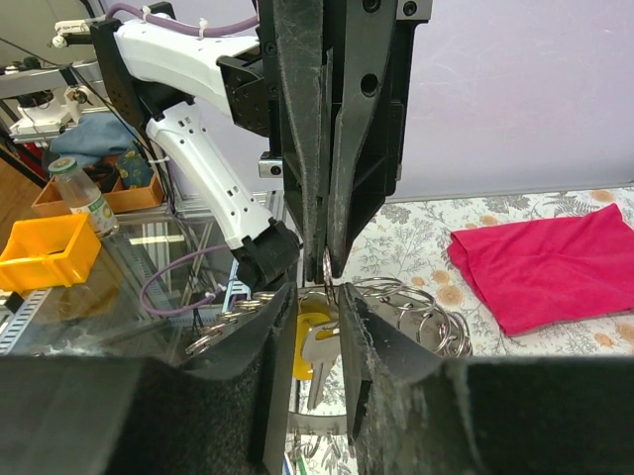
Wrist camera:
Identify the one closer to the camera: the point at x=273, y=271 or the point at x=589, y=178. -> The point at x=273, y=271.
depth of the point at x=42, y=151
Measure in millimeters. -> 1446mm.
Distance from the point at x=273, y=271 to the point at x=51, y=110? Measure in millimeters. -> 1106mm.
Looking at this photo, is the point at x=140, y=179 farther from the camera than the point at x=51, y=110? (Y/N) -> N.
